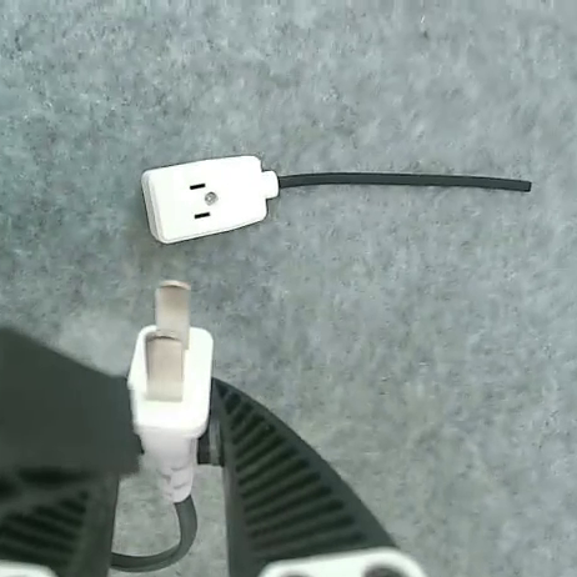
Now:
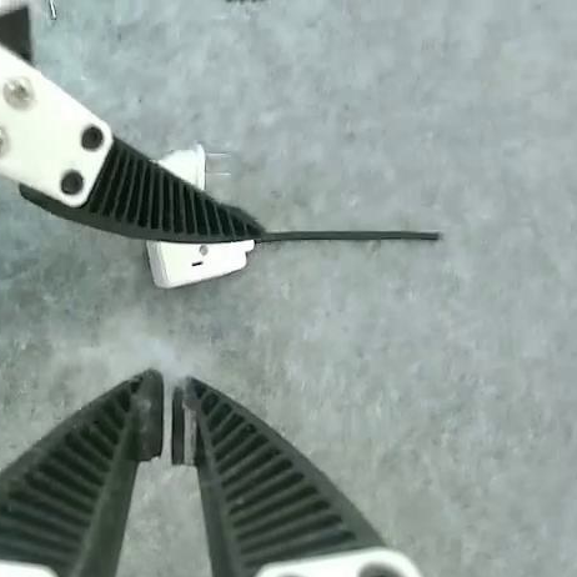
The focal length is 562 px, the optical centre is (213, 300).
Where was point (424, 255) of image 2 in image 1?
[505, 200]
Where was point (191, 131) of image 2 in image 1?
[201, 30]
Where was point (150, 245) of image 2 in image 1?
[146, 189]
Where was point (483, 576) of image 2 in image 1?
[523, 563]
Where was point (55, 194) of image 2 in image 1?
moved
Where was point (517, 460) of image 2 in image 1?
out of view
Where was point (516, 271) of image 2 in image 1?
out of view
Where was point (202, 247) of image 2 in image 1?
[209, 195]
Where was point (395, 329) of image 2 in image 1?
[454, 292]
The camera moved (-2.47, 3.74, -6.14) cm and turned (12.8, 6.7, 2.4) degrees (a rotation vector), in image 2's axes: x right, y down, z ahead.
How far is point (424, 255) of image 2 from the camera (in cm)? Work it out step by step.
In image 1: (505, 200)
Lens distortion: small
Corrected for the turn = (505, 200) rotated by (-12.8, -6.7, -2.4) degrees = (420, 319)
Parallax in y = 319 - 255 = 64 px
Pixels from centre = 319 - 300 = 19 px
Depth = (focal length * move down - pixels from centre * move ahead) / parallax = (562 * 3.74 - 19 * (-6.14)) / 64 = (2101.88 - (-116.66)) / 64 = 2218.54 / 64 = 34.7 cm
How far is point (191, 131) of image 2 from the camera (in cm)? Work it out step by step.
In image 1: (201, 30)
Lens distortion: small
Corrected for the turn = (201, 30) rotated by (-12.8, -6.7, -2.4) degrees = (130, 172)
Parallax in x = 130 - 191 = -61 px
Pixels from centre = 130 - 213 = -83 px
Depth = (focal length * move right - pixels from centre * move ahead) / parallax = (562 * (-2.47) - (-83) * (-6.14)) / (-61) = (-1388.14 - 509.62) / (-61) = -1897.76 / (-61) = 31.1 cm
